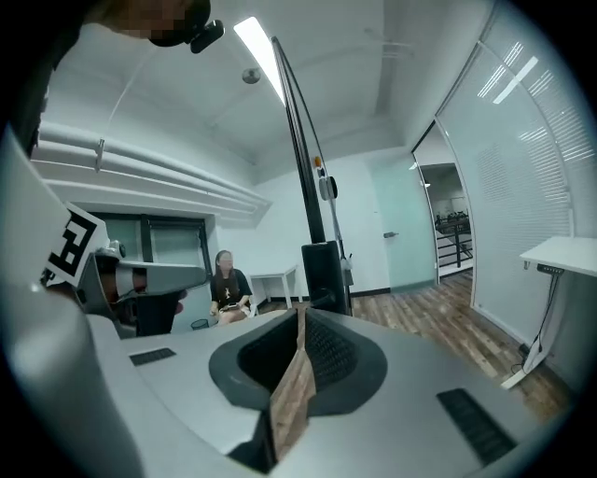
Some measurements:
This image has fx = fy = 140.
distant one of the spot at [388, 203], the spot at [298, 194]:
the spot at [298, 194]
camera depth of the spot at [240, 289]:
150 cm
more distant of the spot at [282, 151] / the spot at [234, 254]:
the spot at [282, 151]
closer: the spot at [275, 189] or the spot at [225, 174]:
the spot at [225, 174]
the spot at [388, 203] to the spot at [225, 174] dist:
285 cm
